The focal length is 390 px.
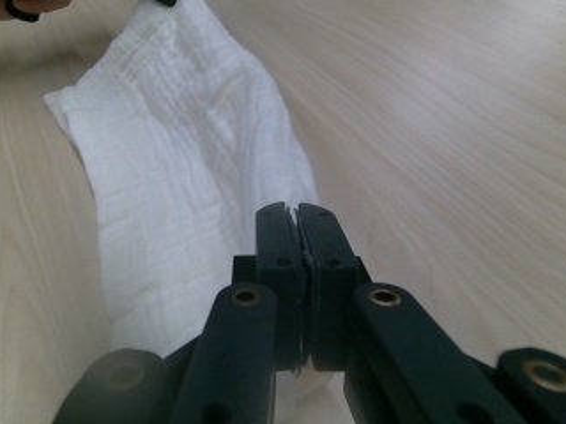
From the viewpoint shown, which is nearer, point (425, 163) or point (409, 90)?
point (425, 163)

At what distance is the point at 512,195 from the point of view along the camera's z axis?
219 millimetres

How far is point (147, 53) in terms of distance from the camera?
10.79 inches

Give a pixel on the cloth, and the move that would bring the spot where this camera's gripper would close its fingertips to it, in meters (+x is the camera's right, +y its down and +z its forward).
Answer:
(175, 151), offset (-0.069, -0.047, 0.127)

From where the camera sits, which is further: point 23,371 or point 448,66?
point 448,66

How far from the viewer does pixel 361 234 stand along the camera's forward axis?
206 millimetres

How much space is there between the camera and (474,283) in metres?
0.19

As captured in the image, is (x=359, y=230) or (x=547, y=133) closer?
(x=359, y=230)

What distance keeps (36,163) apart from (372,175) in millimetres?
220

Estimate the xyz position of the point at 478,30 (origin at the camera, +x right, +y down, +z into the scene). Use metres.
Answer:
(0.161, -0.151, 0.328)

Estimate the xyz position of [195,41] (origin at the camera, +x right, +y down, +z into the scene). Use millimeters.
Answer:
(-58, -113, 250)

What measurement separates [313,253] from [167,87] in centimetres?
21.8

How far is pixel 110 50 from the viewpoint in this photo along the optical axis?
0.954 feet

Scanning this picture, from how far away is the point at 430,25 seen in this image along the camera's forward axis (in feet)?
1.11

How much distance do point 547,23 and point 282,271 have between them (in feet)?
1.22

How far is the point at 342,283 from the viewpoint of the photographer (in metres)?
0.08

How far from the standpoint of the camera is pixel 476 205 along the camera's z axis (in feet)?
0.71

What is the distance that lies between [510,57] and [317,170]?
18.9cm
